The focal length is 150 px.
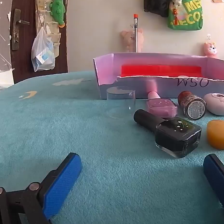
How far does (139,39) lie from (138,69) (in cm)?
90.4

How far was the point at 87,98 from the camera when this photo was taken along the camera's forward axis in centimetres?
26.4

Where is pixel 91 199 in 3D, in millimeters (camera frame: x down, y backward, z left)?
(57, -85, 16)

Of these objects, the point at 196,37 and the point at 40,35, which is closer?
the point at 40,35

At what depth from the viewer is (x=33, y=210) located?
0.177ft

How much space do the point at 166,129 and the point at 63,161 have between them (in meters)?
0.087

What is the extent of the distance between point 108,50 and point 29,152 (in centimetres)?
133.8

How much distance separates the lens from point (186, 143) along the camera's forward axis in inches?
4.08

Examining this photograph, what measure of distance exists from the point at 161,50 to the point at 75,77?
1060 millimetres

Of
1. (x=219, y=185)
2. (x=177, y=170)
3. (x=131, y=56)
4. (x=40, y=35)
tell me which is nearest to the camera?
(x=219, y=185)

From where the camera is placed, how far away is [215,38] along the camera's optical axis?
3.515 feet

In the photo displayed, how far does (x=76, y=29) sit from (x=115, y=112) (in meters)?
1.388

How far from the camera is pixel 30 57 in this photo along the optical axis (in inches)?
33.26

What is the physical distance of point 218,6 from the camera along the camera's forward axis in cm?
91.6

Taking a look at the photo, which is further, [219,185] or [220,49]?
[220,49]

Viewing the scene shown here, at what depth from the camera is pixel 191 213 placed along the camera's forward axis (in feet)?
0.207

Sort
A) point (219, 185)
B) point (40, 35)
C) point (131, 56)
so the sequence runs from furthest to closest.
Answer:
point (40, 35) → point (131, 56) → point (219, 185)

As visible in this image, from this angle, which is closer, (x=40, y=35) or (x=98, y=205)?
(x=98, y=205)

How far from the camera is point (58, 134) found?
16.2 centimetres

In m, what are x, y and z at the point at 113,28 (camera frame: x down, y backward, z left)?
(-0.765, -1.225, 0.020)

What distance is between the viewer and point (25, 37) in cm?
75.3

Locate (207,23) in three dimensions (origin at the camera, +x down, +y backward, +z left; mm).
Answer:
(-880, -1028, -874)
